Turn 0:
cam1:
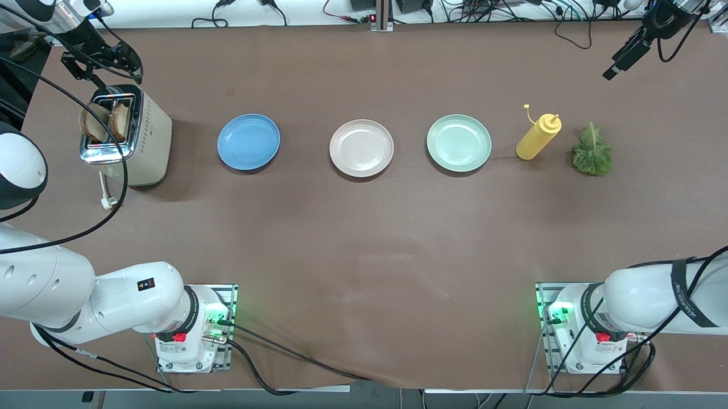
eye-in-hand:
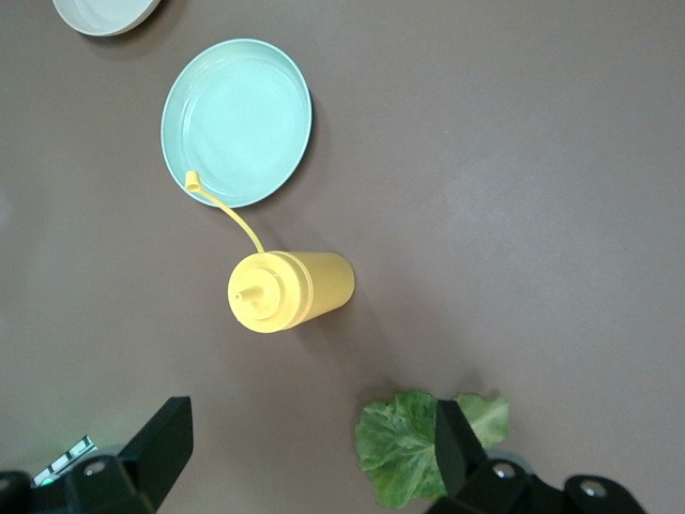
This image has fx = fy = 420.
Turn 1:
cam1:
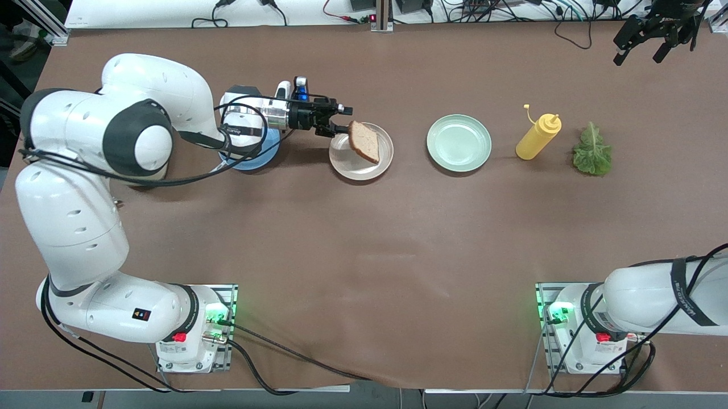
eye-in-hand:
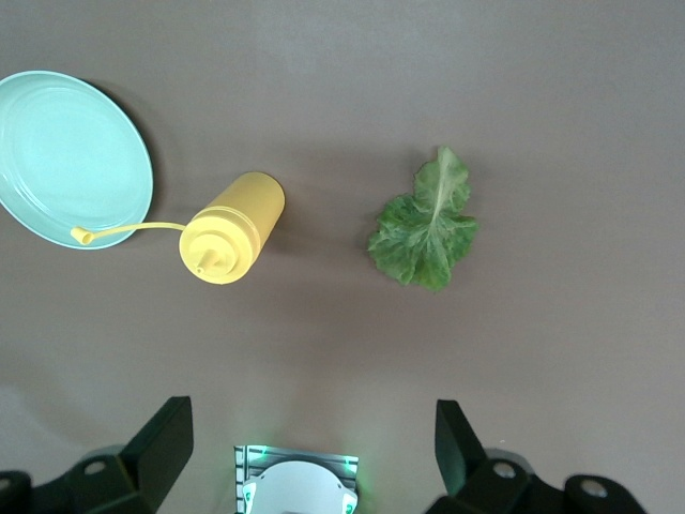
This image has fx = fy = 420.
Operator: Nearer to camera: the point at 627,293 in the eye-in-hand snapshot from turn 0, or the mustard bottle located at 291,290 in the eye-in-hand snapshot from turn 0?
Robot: the mustard bottle located at 291,290 in the eye-in-hand snapshot from turn 0
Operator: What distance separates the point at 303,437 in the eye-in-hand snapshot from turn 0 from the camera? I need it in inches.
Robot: 19in
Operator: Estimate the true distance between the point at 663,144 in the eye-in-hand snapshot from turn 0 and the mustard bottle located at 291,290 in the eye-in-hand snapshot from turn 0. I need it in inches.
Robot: 14in
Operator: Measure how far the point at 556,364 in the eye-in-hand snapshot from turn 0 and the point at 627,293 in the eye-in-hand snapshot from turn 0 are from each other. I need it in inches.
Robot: 4in
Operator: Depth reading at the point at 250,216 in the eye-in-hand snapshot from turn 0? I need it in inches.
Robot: 20in
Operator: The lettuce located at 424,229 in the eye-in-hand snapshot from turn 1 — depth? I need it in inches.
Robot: 19in
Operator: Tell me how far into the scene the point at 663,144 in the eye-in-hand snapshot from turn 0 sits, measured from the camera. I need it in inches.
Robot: 15in
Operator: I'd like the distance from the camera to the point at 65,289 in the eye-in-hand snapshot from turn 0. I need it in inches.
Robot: 23in
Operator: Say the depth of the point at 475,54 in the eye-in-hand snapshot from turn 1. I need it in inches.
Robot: 16in
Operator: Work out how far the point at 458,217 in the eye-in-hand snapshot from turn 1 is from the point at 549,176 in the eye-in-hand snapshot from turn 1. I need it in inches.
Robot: 4in
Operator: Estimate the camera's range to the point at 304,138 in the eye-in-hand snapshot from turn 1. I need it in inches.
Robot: 18in
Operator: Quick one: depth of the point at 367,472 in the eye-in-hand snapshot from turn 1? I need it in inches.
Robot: 26in
